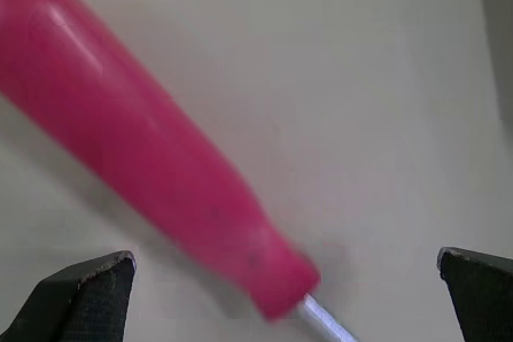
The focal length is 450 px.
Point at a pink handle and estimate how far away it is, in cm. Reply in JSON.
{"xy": [31, 37], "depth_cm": 7.6}
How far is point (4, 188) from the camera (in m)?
0.090
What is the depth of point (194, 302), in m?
0.114
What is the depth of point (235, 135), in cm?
9.8
